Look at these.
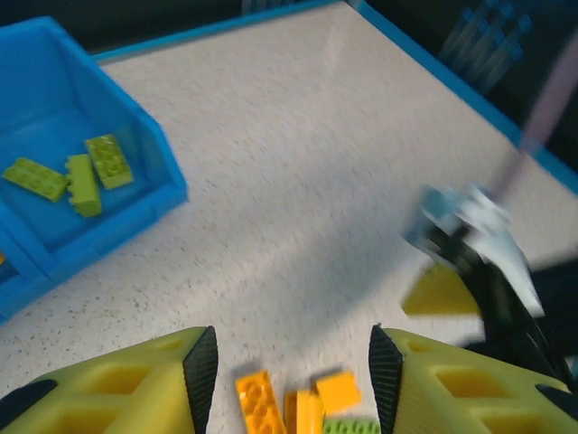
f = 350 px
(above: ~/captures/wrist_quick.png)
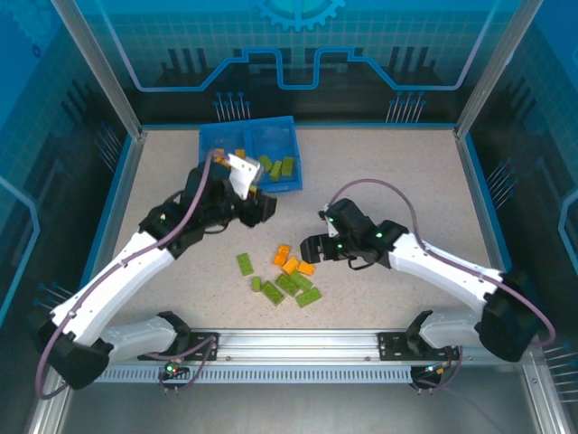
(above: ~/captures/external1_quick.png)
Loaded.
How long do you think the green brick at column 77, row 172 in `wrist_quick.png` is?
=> approximately 70 millimetres
